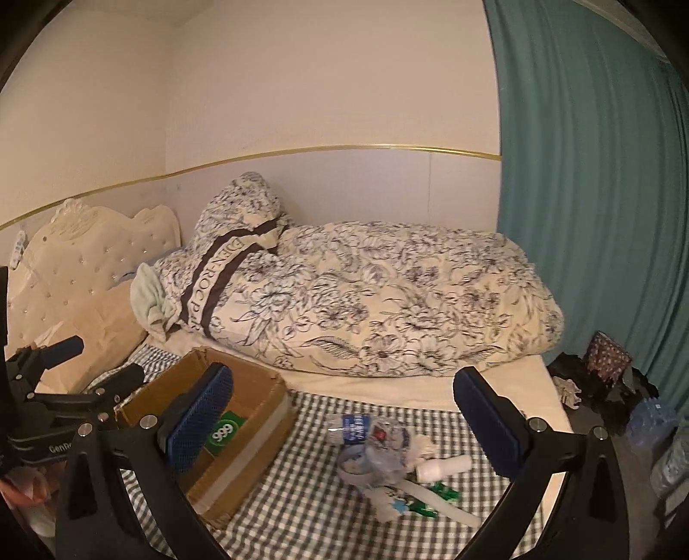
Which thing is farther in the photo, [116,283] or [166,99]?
[166,99]

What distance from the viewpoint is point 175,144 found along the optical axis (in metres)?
1.37

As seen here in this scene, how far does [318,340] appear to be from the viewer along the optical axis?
601 millimetres

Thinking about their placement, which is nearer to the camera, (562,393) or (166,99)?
(562,393)

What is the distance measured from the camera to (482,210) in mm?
1050

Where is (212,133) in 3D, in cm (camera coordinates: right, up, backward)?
(-79.6, 94.4, -126.9)

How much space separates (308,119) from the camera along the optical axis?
3.626 feet

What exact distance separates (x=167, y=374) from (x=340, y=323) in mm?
397

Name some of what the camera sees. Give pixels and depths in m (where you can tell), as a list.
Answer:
- white tube [444,465]: 0.350 m
- crushed water bottle [362,428]
- floor [590,419]
- open cardboard box [263,430]: 0.360 m
- teal curtain [594,215]
- tape roll [355,467]: 0.382 m

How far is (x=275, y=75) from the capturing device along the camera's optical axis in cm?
103.5

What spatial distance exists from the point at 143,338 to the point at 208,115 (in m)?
1.34

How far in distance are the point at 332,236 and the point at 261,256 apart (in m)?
0.23

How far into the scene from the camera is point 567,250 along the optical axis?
1.00 metres

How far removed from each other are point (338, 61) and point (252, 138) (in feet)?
2.03

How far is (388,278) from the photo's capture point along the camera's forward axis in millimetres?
742

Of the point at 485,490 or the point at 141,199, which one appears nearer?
the point at 485,490

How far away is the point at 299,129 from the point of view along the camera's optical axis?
113.9 cm

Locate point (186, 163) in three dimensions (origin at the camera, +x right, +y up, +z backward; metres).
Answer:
(-1.049, 0.840, -1.403)
